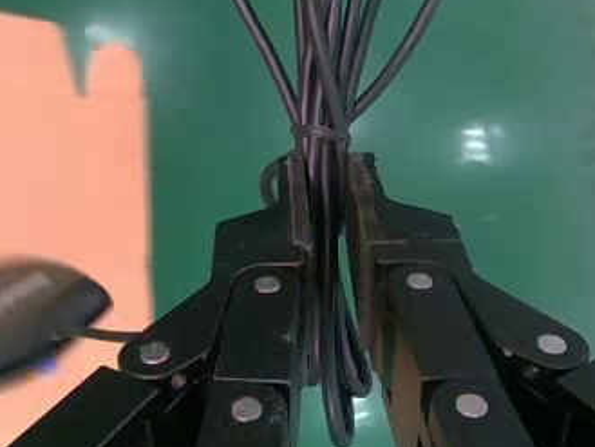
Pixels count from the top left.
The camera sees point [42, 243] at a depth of 50.8 cm.
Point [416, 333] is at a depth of 10.2 cm.
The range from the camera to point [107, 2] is 63.9 cm.
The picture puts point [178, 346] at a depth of 10.4 cm.
